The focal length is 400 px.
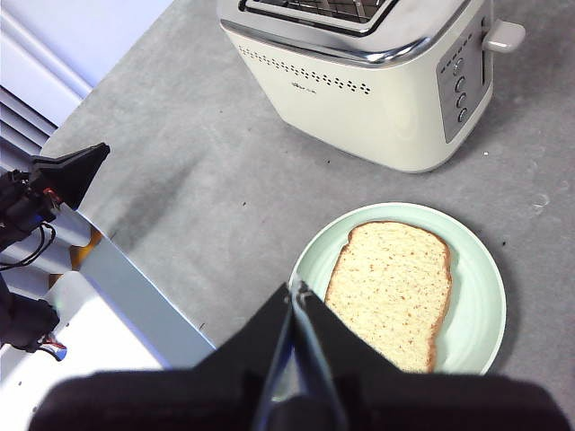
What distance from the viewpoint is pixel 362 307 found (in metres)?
0.382

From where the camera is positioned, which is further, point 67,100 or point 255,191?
point 67,100

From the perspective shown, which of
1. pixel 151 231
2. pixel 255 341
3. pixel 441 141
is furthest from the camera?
pixel 151 231

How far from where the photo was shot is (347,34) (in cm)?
32.2

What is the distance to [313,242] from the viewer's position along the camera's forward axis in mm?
435

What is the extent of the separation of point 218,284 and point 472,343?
28.0 centimetres

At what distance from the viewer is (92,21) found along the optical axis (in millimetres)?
1289

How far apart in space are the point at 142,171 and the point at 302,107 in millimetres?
309

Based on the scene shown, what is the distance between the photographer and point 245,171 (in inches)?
21.67

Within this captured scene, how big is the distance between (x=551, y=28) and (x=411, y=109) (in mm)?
270

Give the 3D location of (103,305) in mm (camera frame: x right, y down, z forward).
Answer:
(-254, 122, 542)

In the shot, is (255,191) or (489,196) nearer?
(489,196)

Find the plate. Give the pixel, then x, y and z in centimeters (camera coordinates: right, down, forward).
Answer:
[482, 314], at (16.3, 8.8, 35.5)

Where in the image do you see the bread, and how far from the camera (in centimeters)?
[391,291], 37.9 centimeters

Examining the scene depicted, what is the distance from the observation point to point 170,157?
0.622 meters

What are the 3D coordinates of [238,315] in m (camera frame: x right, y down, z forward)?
(-0.063, 0.114, 0.457)

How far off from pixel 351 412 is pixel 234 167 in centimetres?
51.6

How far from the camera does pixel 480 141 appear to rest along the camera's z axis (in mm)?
439

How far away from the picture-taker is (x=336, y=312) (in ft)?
1.285
